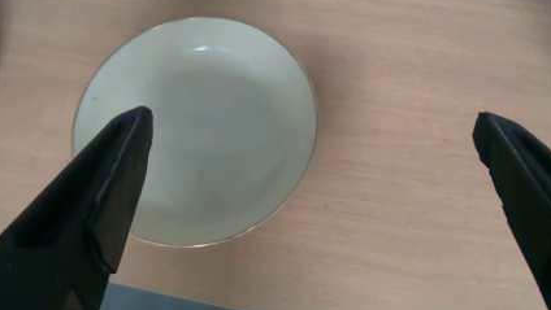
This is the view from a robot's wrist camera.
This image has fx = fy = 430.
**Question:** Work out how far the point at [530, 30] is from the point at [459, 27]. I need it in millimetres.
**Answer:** 53 millimetres.

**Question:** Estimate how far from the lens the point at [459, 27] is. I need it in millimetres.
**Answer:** 305 millimetres.

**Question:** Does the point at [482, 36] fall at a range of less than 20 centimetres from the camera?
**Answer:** No.

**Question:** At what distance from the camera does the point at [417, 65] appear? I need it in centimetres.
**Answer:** 29.8 centimetres.

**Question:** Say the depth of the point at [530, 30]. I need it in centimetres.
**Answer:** 30.2 centimetres.

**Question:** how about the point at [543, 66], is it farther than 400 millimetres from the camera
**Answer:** No.

